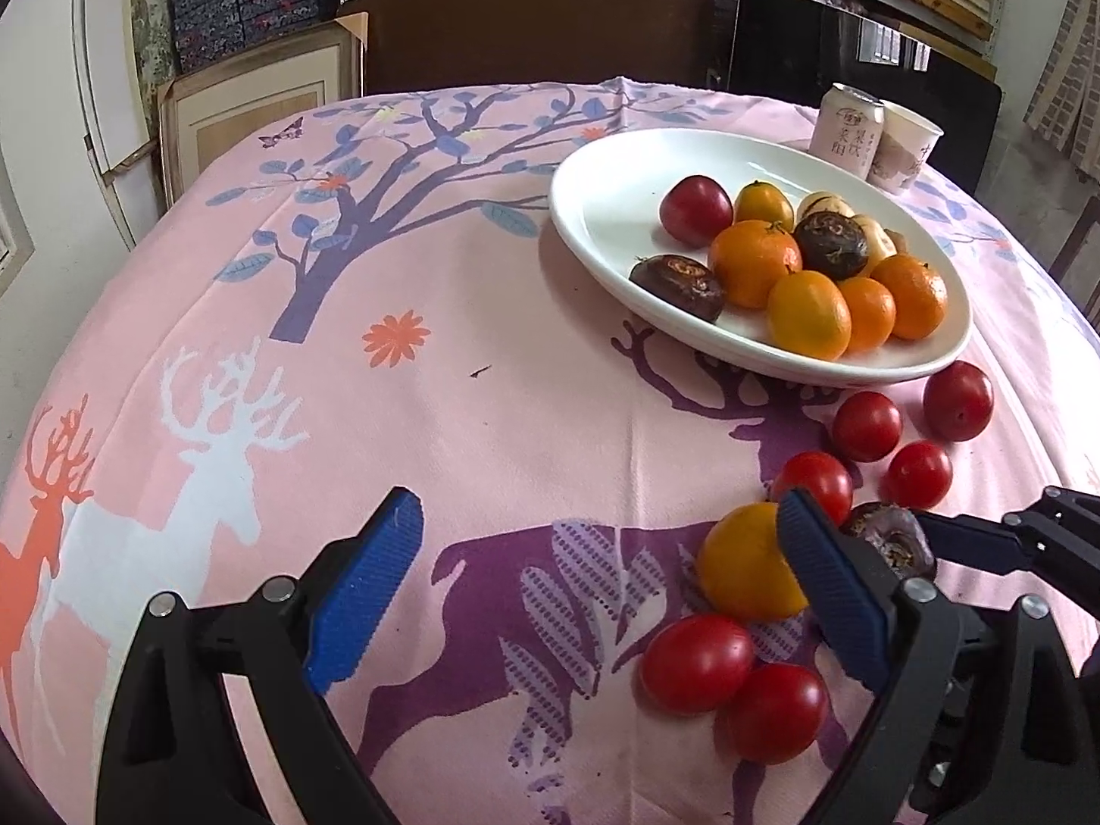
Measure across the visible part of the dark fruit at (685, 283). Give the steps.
Physical size ≈ 3.9 cm
Opposite edges: (640, 261), (724, 303)
Size in pixels = sqrt((724 - 640)^2 + (303 - 261)^2) = 94 px
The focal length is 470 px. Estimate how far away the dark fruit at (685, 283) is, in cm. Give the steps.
Distance from the camera = focal length * physical size / size in pixels = 470 * 3.9 / 94 = 19.5 cm
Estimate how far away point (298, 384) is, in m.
0.174
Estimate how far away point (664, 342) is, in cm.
20.6
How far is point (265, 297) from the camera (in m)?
0.209
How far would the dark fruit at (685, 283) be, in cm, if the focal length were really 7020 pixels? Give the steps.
Distance from the camera = focal length * physical size / size in pixels = 7020 * 3.9 / 94 = 291.3 cm
